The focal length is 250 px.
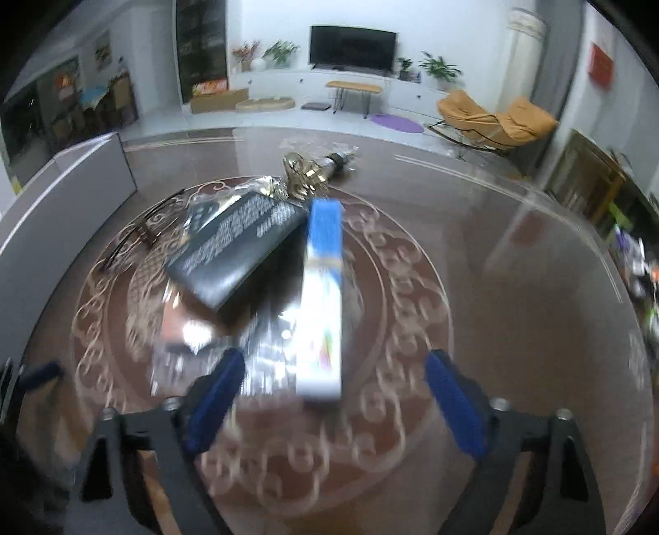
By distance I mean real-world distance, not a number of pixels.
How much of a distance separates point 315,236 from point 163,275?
0.142 metres

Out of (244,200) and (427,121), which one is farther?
(427,121)

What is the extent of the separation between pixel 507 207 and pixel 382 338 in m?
0.296

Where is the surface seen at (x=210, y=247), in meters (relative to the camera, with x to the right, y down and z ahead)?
(-0.088, -0.023, 0.162)

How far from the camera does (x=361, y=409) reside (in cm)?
13.9

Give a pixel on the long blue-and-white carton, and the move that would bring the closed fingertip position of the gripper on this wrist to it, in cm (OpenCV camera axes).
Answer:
[323, 296], offset (-0.8, -2.7, 1.5)

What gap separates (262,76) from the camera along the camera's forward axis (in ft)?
6.525

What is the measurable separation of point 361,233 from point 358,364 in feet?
0.404

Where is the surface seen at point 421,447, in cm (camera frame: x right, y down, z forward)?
(5.3, 10.3, 12.4)

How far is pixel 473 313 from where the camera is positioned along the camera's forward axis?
18.5 cm

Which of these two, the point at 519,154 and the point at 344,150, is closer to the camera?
the point at 344,150

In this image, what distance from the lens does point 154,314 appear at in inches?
6.45

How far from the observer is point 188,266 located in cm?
15.1

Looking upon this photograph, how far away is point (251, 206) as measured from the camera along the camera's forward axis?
7.57 inches

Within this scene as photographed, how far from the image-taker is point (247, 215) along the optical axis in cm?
18.5

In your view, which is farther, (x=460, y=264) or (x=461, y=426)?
(x=460, y=264)

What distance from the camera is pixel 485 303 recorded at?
0.628 ft

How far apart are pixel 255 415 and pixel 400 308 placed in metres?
0.126
